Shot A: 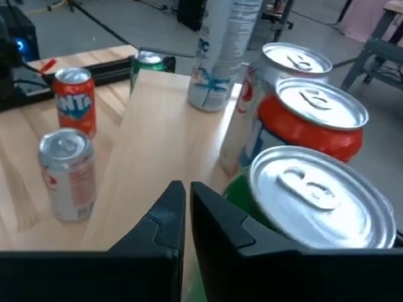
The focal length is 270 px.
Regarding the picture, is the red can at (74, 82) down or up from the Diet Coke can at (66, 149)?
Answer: up
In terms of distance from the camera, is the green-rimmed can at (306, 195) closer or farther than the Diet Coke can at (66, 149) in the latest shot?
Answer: closer
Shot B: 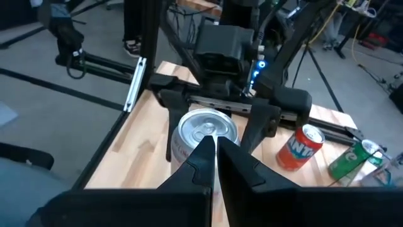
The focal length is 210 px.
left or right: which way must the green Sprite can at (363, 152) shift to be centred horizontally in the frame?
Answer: left
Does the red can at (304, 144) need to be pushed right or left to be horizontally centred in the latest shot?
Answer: left
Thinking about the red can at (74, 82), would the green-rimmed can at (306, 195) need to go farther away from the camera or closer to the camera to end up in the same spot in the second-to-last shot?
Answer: farther
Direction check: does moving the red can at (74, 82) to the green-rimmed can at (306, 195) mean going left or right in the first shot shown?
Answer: right
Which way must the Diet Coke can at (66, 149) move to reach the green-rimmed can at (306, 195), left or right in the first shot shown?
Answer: right
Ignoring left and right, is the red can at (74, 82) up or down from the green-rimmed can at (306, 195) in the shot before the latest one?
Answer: up
